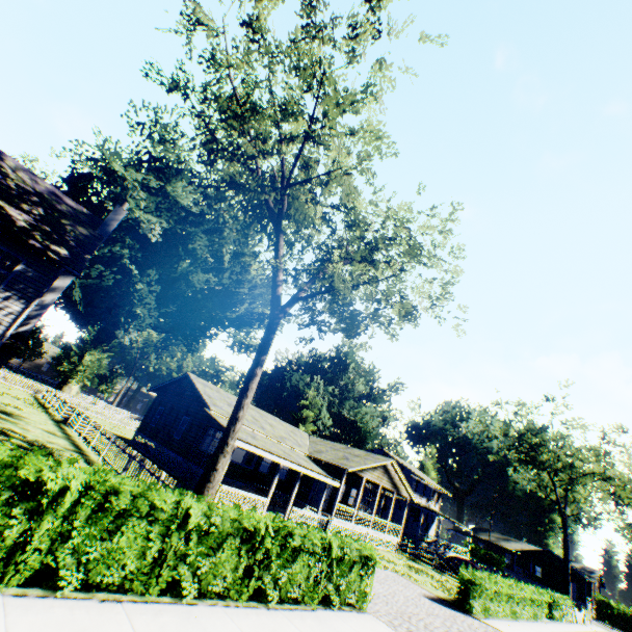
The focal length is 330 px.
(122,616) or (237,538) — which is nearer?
(122,616)

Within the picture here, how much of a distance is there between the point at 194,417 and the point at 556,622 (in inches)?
1286

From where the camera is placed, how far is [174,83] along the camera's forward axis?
471 inches

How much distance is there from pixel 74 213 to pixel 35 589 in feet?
58.2

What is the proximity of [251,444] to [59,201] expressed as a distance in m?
16.7

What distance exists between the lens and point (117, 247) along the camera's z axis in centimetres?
3669

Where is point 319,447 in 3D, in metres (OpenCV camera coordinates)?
(0.34, 12.13, 30.78)

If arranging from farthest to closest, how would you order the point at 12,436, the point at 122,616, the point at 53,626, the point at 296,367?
1. the point at 296,367
2. the point at 12,436
3. the point at 122,616
4. the point at 53,626

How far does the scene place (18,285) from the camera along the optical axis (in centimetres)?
1293

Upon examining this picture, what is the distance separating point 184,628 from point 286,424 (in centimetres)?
2819

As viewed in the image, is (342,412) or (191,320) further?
(342,412)

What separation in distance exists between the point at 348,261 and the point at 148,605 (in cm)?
1549

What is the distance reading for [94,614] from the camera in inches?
209

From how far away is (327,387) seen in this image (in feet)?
204

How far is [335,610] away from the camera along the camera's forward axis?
955 cm

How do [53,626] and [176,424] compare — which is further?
[176,424]

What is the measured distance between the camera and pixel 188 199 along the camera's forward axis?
41.3 meters

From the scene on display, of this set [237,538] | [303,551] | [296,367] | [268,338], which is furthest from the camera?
[296,367]

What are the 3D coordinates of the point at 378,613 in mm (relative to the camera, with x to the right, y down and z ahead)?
(2119, 10027, 11280)

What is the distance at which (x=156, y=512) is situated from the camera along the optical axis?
659 centimetres

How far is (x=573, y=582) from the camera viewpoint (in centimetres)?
5783

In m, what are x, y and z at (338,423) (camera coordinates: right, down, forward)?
(4.35, 20.88, 64.68)

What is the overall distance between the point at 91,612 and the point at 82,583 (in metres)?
0.63
